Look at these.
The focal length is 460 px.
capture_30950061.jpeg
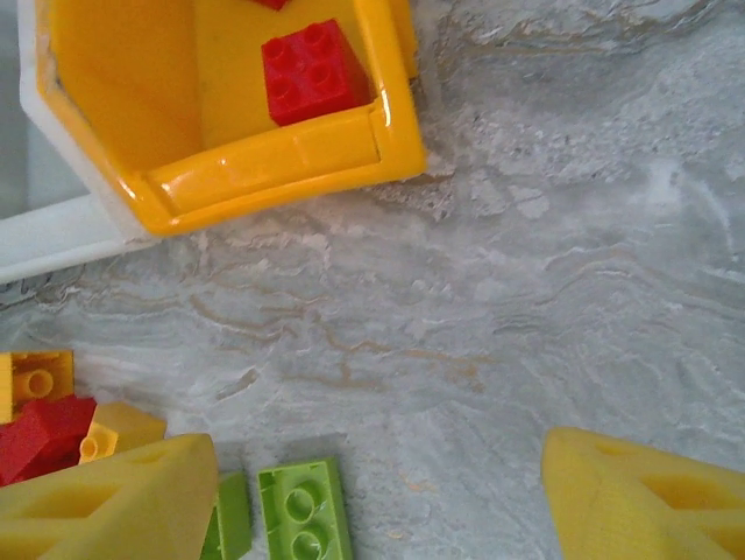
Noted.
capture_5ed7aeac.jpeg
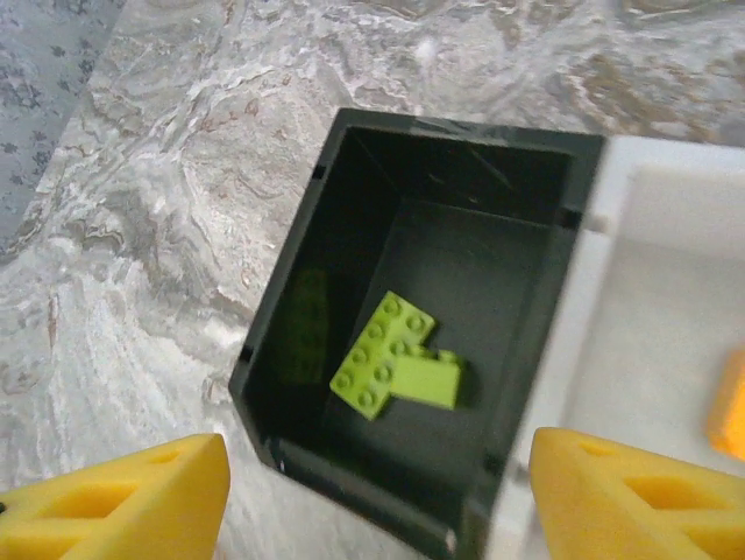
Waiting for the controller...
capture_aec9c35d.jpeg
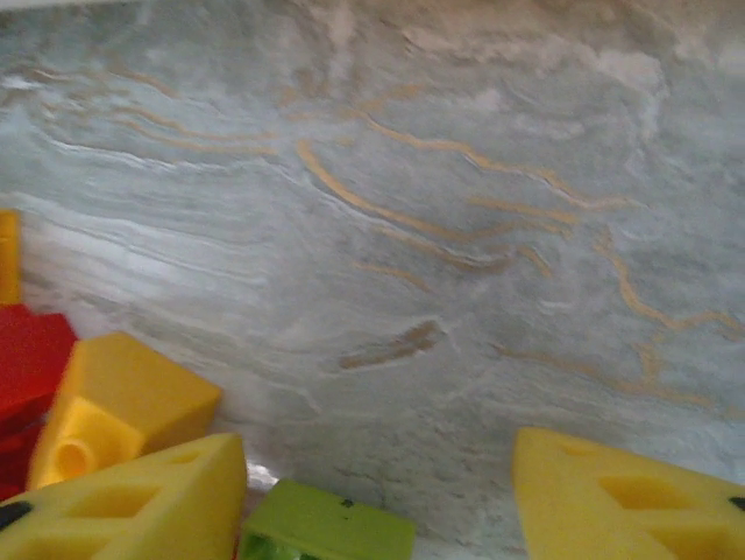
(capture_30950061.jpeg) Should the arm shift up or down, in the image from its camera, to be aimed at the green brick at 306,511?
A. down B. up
A
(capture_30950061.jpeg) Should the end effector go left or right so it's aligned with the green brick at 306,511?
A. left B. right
A
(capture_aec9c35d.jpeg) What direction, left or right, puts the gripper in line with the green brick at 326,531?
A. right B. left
B
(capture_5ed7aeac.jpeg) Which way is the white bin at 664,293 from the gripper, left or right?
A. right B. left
A
